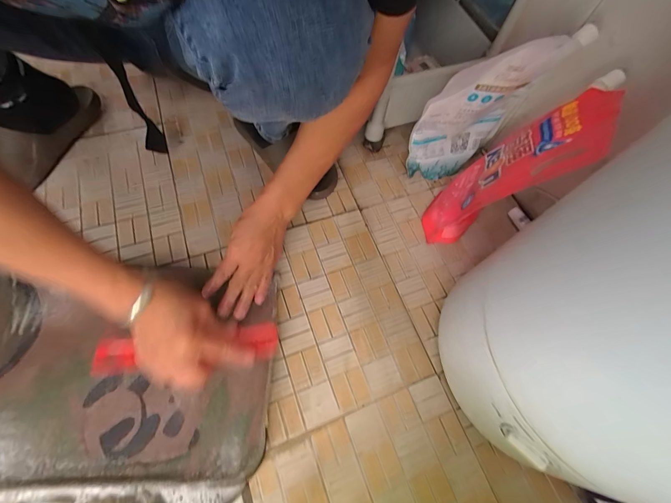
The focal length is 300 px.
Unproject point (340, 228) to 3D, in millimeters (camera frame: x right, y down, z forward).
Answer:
(9, -39, 516)

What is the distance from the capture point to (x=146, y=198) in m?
0.500

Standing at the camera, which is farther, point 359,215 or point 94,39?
point 359,215

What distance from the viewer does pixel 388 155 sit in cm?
57.7

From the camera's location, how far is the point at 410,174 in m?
0.565

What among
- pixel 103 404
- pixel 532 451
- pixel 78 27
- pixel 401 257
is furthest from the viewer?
pixel 401 257

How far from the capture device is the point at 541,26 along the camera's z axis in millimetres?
417

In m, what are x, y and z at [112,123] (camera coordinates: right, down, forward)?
(-0.404, -0.232, 0.548)

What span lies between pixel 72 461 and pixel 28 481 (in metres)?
0.043

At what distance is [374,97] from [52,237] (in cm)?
36.0

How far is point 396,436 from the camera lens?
1.303ft

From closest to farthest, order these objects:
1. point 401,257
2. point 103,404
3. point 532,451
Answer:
point 532,451, point 103,404, point 401,257

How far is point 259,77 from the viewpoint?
0.216 metres

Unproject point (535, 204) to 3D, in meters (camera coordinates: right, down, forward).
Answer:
(0.341, -0.080, 0.514)

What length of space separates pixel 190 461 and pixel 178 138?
507mm

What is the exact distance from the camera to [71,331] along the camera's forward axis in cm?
40.4

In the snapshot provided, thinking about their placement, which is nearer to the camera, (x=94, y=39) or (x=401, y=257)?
(x=94, y=39)

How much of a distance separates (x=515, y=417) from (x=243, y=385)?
0.315m

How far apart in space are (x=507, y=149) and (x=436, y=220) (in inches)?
5.28

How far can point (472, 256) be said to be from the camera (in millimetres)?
502

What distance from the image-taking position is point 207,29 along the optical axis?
202 millimetres

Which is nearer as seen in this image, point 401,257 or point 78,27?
point 78,27

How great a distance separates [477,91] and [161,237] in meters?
0.509
